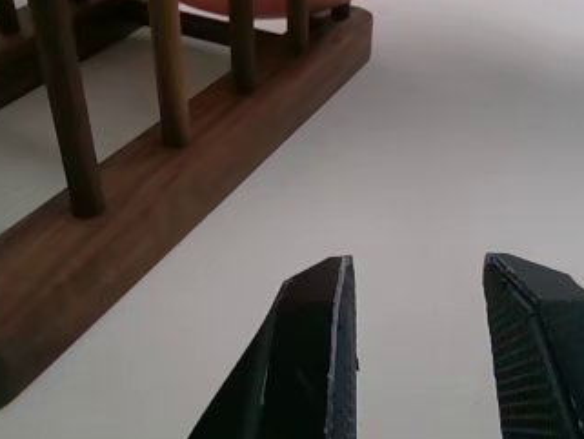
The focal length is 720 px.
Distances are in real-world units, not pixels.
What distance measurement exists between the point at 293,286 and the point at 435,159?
164mm

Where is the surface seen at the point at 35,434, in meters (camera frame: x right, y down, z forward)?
(-0.054, 0.045, 0.156)

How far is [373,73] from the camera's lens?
292 millimetres

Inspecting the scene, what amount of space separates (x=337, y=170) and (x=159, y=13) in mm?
79

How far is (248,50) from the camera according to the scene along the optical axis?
22.8 centimetres

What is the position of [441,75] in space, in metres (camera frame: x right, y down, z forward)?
(0.062, -0.059, 0.292)

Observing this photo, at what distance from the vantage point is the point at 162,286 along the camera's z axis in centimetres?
19.2

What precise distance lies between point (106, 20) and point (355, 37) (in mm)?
103

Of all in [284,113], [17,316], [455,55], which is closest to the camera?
[17,316]

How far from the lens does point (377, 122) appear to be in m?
0.26

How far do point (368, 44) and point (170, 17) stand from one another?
0.416ft

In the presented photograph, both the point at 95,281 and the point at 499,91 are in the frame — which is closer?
the point at 95,281

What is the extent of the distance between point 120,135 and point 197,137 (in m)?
0.05

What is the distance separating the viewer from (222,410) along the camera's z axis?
2.84 inches

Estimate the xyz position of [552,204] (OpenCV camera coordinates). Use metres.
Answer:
(0.083, -0.005, 0.222)

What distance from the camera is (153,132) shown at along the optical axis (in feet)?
0.70

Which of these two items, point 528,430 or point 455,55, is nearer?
point 528,430

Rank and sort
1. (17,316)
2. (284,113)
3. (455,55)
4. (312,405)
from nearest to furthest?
(312,405) → (17,316) → (284,113) → (455,55)

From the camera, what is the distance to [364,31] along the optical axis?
289mm

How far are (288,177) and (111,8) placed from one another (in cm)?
12.5

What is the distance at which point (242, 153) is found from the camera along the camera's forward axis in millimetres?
226

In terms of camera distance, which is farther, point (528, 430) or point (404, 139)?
point (404, 139)

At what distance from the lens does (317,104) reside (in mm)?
265
